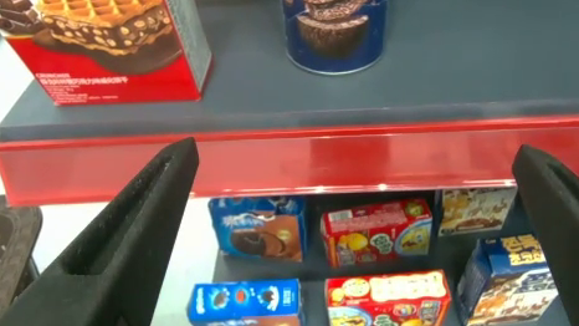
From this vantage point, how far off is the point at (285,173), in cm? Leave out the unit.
25.0
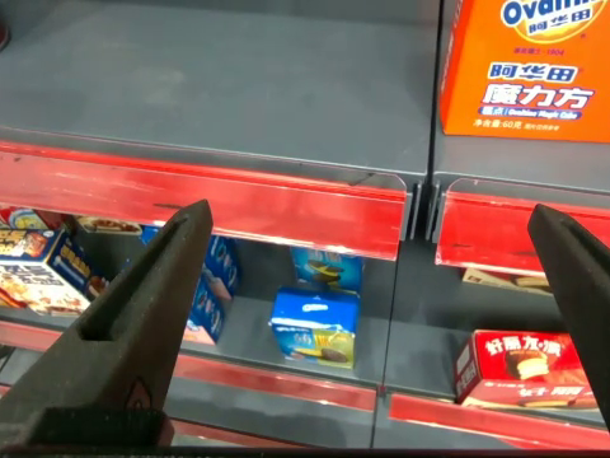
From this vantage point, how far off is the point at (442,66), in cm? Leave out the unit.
26.1
